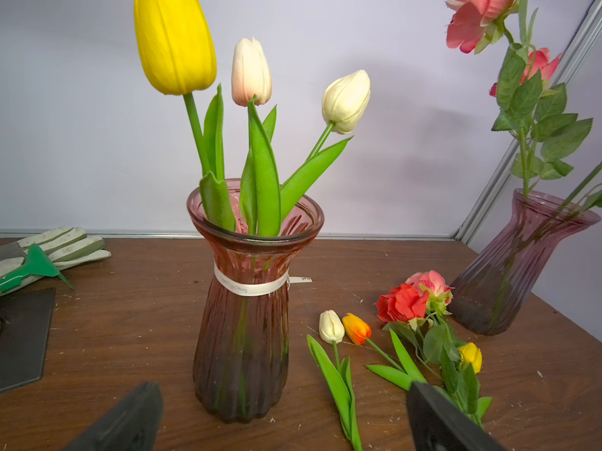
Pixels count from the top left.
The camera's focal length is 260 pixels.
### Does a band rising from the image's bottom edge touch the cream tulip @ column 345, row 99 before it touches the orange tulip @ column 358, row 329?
no

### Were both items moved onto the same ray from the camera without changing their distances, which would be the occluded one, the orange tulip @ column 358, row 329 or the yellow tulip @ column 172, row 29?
the orange tulip

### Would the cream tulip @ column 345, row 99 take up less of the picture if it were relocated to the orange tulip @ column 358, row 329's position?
yes

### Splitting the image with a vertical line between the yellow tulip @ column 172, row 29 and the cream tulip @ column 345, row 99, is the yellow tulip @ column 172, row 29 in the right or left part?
left

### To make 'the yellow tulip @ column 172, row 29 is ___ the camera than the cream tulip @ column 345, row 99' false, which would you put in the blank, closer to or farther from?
farther from

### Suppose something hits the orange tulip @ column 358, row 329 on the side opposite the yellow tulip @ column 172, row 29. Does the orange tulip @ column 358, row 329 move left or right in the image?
left

